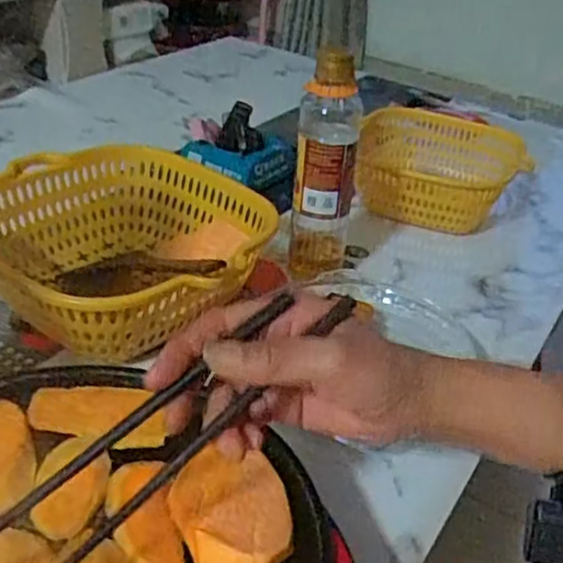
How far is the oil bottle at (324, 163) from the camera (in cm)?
66.6
